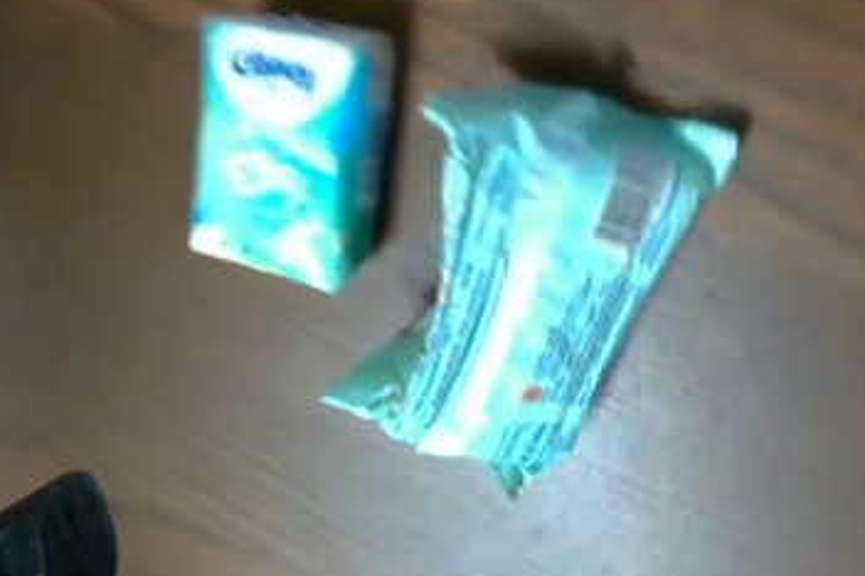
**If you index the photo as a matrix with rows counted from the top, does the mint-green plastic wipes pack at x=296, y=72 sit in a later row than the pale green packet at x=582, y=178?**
no

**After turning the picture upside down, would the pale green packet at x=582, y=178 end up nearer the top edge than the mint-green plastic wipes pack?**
yes

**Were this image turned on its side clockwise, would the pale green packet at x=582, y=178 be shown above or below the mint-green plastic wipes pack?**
below

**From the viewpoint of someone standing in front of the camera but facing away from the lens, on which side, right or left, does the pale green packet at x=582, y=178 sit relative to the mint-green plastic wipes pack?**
right

